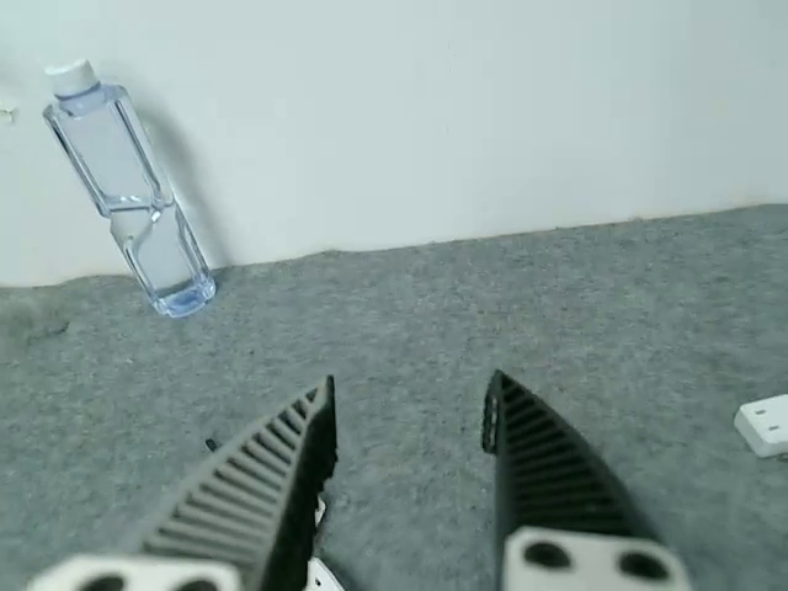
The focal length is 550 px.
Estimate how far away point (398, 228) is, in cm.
55.5
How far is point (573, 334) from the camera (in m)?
0.450
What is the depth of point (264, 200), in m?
0.529
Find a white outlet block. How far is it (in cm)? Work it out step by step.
Position in the image: (761, 419)
Edge pixels: (760, 400), (760, 456)
Apparent size = 456 - 400 = 56 px
Physical size ≈ 3.5 cm
Distance = focal length · physical size / apparent size = 550 · 3.5 / 56 = 34.4 cm
